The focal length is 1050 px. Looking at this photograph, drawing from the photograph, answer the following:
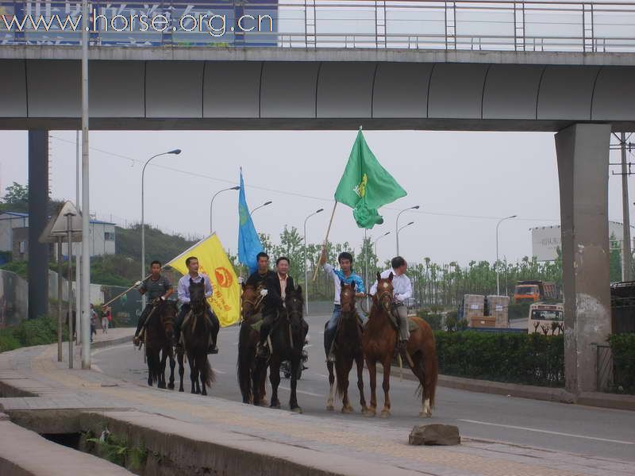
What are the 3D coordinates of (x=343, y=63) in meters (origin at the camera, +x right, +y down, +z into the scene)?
(0.53, -3.61, 21.69)

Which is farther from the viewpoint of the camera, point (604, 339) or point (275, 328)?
point (604, 339)

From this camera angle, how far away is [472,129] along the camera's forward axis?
2308 centimetres

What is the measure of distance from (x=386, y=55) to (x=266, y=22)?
2.65 m

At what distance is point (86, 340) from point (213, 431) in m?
15.1

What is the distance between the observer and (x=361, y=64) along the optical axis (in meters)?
21.7

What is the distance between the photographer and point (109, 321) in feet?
241

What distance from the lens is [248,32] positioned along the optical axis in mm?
21469

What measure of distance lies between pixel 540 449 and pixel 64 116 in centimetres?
1528

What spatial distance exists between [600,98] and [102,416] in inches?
581

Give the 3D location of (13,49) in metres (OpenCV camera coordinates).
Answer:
(-6.07, -3.76, 20.89)

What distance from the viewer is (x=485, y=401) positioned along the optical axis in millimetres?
20359

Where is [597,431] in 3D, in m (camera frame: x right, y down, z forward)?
(3.88, 2.69, 14.54)

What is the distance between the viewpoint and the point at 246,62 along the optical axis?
2153 cm

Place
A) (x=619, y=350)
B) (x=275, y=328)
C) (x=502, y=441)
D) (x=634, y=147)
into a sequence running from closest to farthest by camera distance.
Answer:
(x=502, y=441) → (x=275, y=328) → (x=619, y=350) → (x=634, y=147)

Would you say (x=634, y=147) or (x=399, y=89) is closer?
(x=399, y=89)

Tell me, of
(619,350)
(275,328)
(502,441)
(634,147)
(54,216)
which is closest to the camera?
(502,441)

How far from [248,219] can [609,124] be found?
7.85 m

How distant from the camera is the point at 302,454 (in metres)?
7.02

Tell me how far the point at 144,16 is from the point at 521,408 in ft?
36.6

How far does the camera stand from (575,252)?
21.2 metres

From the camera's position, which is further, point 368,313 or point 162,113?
point 162,113

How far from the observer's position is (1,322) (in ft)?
146
